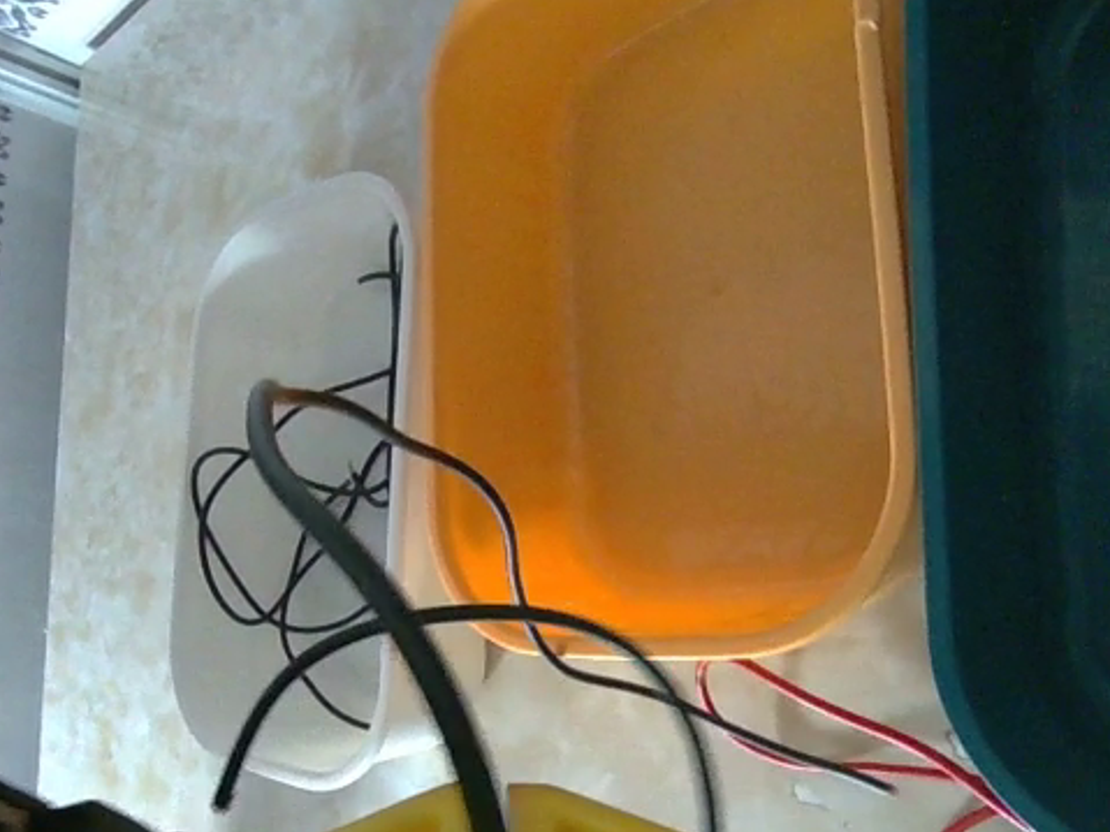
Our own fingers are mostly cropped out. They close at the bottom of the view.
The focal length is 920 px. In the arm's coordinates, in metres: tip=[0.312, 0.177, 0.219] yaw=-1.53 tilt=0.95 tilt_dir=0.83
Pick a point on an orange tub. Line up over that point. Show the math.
Orange tub: at (668, 302)
Going straight down, the gripper lands at: (959, 727)
Error right in the image ≈ -0.106 m
Error up in the image ≈ 0.137 m
Image right, in the arm's axes = (cos(yaw), sin(yaw)) = (cos(-1.53), sin(-1.53)) = (0.041, -0.999)
Image up, in the arm's axes = (-sin(yaw), cos(yaw)) = (0.999, 0.041)
Move = error right × image right + error up × image up = -0.106 × (0.041, -0.999) + 0.137 × (0.999, 0.041) = (0.133, 0.112) m
Target = tip + move = (0.312, 0.177) + (0.133, 0.112) = (0.445, 0.289) m
Distance to move = √(0.133² + 0.112²) = 0.174 m
Lined up before the move (within 0.02 m)? 0.174 ≥ 0.02, so no
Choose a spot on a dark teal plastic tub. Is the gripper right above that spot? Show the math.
Dark teal plastic tub: at (1071, 40)
Going straight down, the gripper lands at: (959, 727)
Error right in the image ≈ 0.024 m
Error up in the image ≈ 0.177 m
Image right, in the arm's axes = (cos(yaw), sin(yaw)) = (cos(-1.53), sin(-1.53)) = (0.041, -0.999)
Image up, in the arm's axes = (-sin(yaw), cos(yaw)) = (0.999, 0.041)
Move = error right × image right + error up × image up = 0.024 × (0.041, -0.999) + 0.177 × (0.999, 0.041) = (0.178, -0.017) m
Target = tip + move = (0.312, 0.177) + (0.178, -0.017) = (0.490, 0.160) m
Distance to move = √(0.178² + (-0.017)²) = 0.179 m
Lined up (within 0.02 m)? 0.179 ≥ 0.02, so no
